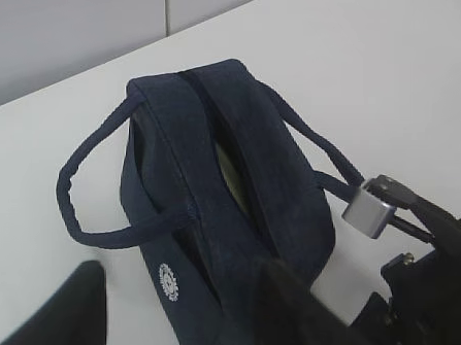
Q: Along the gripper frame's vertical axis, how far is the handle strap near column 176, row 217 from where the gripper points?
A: Down: 3.6 inches
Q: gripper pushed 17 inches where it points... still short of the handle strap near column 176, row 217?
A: No
